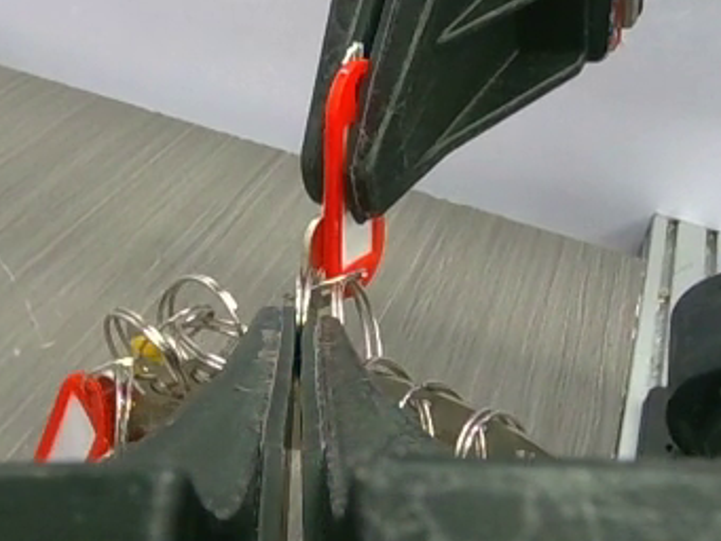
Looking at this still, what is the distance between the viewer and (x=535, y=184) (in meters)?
0.70

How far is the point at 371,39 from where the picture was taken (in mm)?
165

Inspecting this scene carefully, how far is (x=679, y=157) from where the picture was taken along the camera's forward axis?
64.9cm

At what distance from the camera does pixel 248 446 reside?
0.09 m

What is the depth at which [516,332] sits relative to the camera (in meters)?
0.54

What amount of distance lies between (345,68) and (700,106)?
537mm

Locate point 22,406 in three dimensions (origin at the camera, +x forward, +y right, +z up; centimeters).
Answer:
(43.9, -18.3, -7.4)

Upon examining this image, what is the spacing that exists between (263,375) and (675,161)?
608mm

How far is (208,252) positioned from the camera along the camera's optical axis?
1.860ft

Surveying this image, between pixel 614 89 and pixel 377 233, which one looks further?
pixel 614 89

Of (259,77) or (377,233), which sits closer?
(377,233)

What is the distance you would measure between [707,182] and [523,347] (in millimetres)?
235

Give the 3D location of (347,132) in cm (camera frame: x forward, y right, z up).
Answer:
(15.8, -0.3, 2.6)

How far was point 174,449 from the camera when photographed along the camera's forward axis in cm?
8.4

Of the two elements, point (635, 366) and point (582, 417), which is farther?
point (635, 366)

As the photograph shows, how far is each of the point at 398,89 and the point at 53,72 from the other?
0.74 m

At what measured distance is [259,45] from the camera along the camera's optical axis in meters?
0.71

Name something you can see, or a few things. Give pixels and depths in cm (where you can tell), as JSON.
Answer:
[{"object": "small split ring", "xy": [368, 322]}, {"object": "red-tagged key", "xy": [335, 172], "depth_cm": 15.7}]
